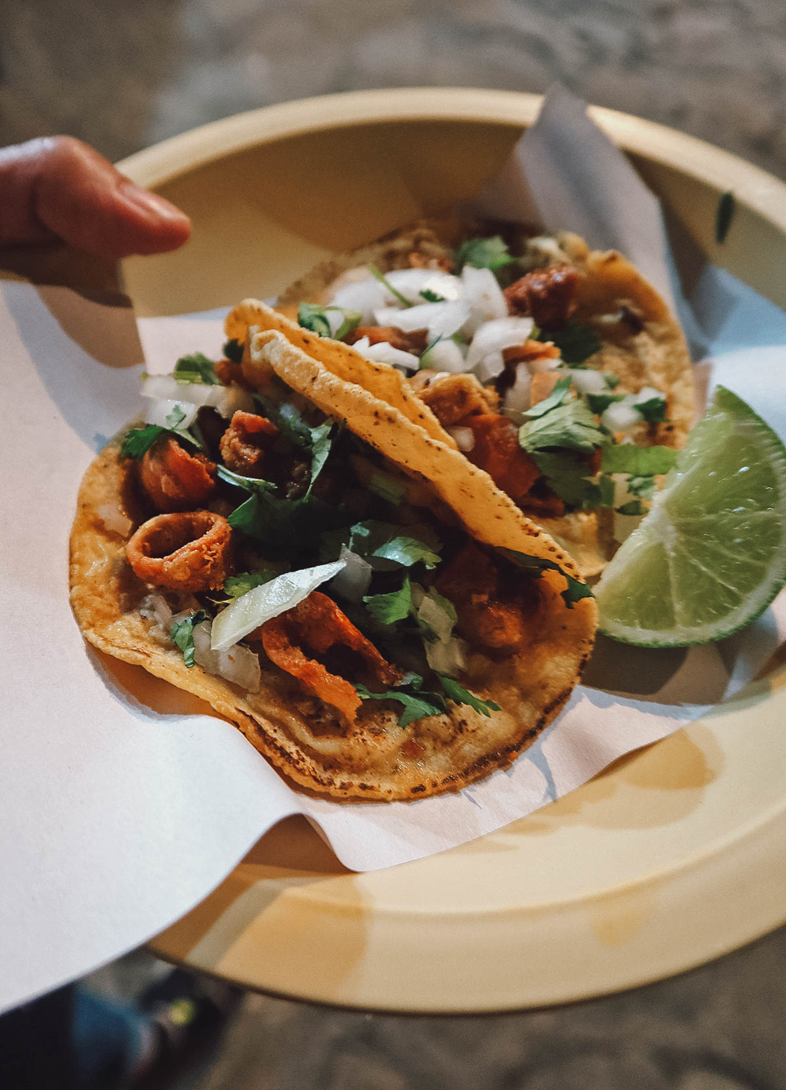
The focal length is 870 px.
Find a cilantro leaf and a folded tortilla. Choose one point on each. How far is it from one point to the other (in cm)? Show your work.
Cilantro leaf: at (395, 544), depth ≈ 20.0 cm
Folded tortilla: at (280, 694), depth ≈ 19.9 cm
Difference across the image ≈ 4.3 cm
Depth difference = 20.0 - 19.9 = 0.1 cm
Straight-line distance = √(difference across the image² + depth difference²) = √(4.3² + 0.1²) = 4.3 cm
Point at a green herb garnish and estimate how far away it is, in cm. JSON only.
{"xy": [551, 566], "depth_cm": 20.0}
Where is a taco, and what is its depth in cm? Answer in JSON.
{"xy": [324, 579], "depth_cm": 18.8}
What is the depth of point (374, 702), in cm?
20.1
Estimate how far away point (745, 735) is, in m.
0.20
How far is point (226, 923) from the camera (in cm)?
16.3
